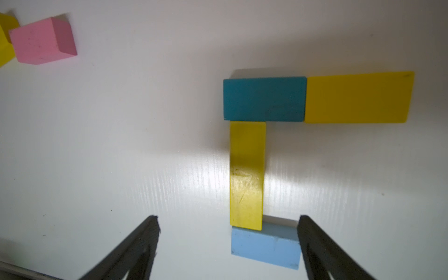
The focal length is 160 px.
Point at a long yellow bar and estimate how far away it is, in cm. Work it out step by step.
Pixel: (246, 175)
Edge pixels: (245, 228), (247, 121)
Size in the image = sqrt((247 - 245)^2 + (228 - 121)^2) = 107 px
True size: about 8.9 cm
Depth = focal length * true size / size in the image = 160 * 8.9 / 107 = 13.3 cm
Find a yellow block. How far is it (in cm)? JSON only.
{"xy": [358, 97], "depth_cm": 10.5}
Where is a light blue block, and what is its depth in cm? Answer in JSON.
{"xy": [265, 245], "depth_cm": 14.0}
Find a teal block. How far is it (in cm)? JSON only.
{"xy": [264, 99], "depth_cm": 11.8}
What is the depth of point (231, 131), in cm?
12.7
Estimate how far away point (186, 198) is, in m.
0.16
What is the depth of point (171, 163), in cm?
15.9
